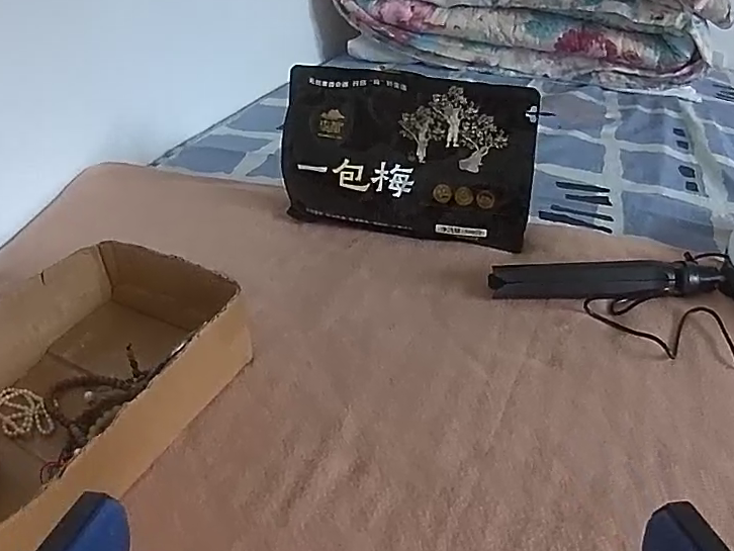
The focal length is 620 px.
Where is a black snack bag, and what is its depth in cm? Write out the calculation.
Position in the image: (388, 150)
Edges: (397, 232), (419, 74)
Apparent size = √((419 − 397)² + (232 − 74)²) = 160 px
Real size ≈ 14.9 cm
Distance = focal length × real size / apparent size = 620 × 14.9 / 160 = 57.7 cm
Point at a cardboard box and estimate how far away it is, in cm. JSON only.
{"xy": [74, 318], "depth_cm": 48.0}
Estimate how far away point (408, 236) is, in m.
0.59
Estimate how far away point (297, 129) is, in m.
0.57
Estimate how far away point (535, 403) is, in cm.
41.5
